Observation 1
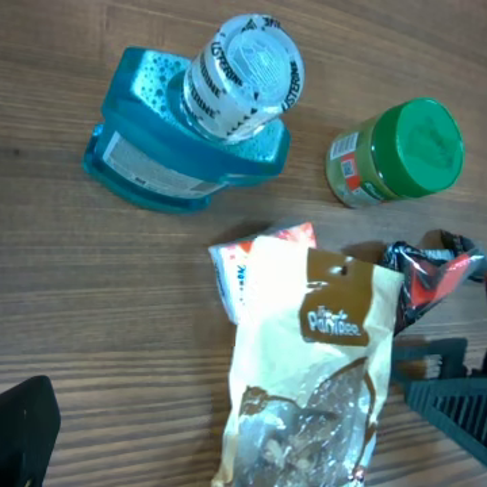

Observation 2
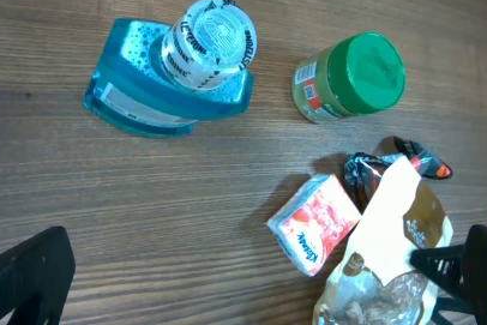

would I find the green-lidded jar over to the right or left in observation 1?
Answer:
right
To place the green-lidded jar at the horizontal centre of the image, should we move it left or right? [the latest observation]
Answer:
left
